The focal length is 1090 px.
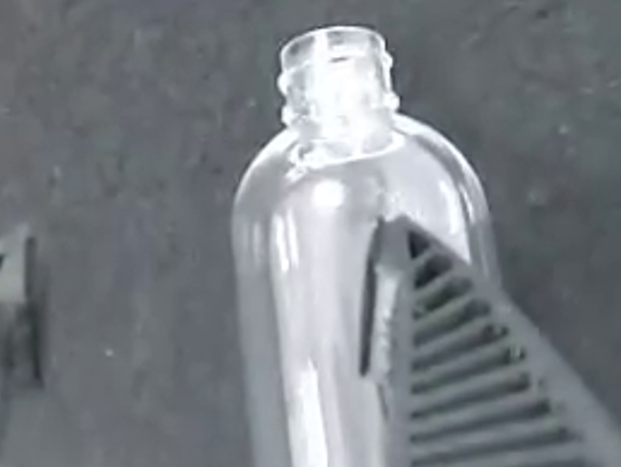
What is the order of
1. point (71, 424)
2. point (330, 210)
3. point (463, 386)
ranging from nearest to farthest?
point (463, 386) < point (330, 210) < point (71, 424)

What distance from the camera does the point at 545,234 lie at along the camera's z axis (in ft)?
0.681

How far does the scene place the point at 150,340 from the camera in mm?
199

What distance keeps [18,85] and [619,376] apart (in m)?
0.122

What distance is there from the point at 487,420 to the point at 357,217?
58mm

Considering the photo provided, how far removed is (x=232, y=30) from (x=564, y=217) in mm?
71

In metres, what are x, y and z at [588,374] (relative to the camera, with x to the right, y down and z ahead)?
(0.047, 0.024, 0.202)

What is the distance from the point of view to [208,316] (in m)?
0.201

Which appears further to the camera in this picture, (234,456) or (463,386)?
(234,456)

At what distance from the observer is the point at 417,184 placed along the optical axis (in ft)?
0.523

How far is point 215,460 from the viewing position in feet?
0.640

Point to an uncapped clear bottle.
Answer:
(335, 256)

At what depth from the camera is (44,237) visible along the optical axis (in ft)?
0.664

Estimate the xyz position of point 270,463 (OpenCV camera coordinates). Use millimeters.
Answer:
(-7, 38, 189)

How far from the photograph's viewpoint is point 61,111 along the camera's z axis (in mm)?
209

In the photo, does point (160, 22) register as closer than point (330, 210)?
No

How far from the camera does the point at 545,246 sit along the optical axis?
0.207 m

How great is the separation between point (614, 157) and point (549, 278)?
0.086 feet
